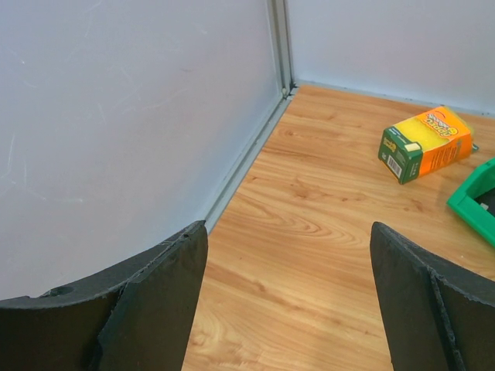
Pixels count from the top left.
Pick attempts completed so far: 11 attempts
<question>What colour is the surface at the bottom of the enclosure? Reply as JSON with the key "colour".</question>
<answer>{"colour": "light brown"}</answer>
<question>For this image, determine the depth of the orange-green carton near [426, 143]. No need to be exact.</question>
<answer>In this image, the depth of the orange-green carton near [426, 143] is roughly 20 in.</answer>
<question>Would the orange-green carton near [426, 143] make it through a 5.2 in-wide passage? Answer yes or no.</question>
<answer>yes</answer>
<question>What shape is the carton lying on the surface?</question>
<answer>A rectangular box</answer>
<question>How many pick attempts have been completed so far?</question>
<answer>11 pick attempts have been completed so far.</answer>
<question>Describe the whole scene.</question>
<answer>Two dark gripper fingers reach in from the bottom of the view over a wood-patterned surface bordered by pale panels. An orange, yellow and green carton lies on the surface towards the upper right. Part of a green object with a dark inside shows at the right edge.</answer>
